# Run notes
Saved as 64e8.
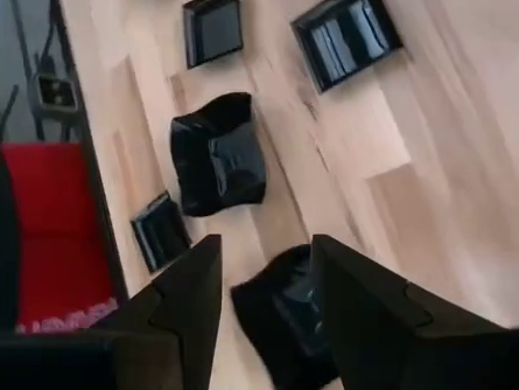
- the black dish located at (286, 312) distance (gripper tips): 20.0 cm
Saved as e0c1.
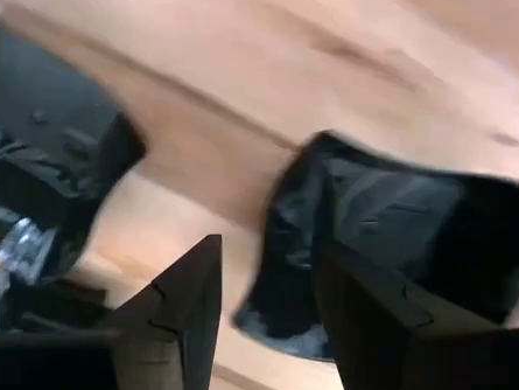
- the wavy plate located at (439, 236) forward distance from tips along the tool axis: 2.1 cm
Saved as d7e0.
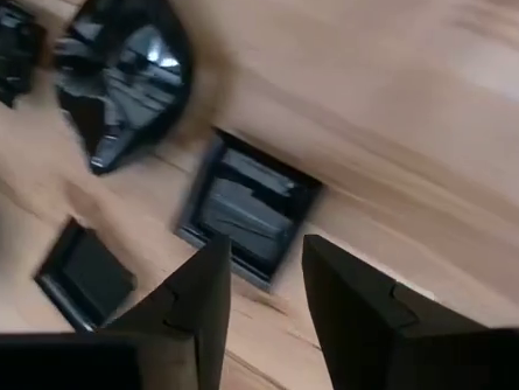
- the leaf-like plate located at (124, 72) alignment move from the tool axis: left by 6.6 cm and up by 4.1 cm
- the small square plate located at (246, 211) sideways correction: left by 0.5 cm
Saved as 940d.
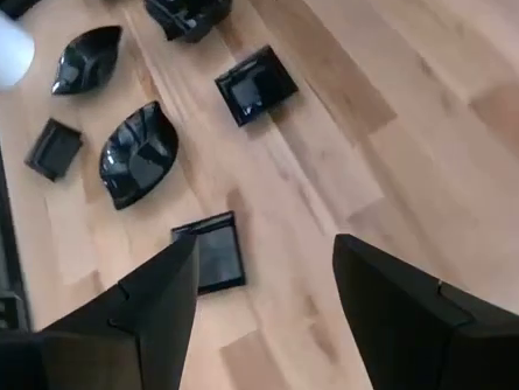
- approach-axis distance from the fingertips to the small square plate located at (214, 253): 18.7 cm
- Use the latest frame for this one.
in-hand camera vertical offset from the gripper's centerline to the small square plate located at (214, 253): down by 11.5 cm
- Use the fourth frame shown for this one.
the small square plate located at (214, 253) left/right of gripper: left
